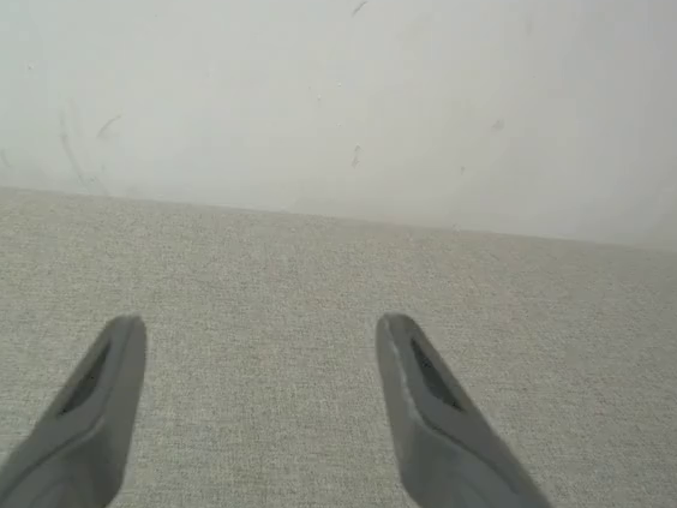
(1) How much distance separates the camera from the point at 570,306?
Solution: Maybe 39.0 centimetres.
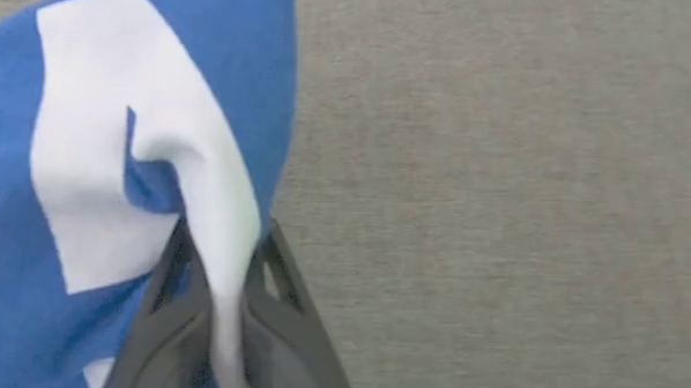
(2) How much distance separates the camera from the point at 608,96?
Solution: Maybe 22.1 centimetres.
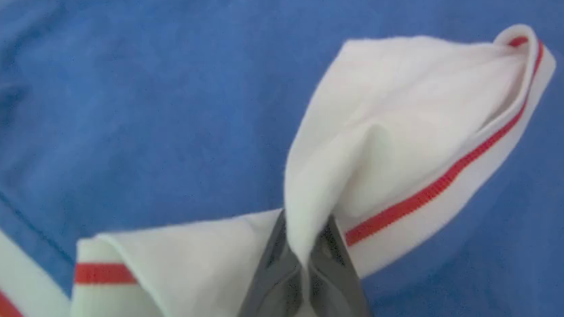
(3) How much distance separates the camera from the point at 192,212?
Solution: Maybe 10.7 centimetres.
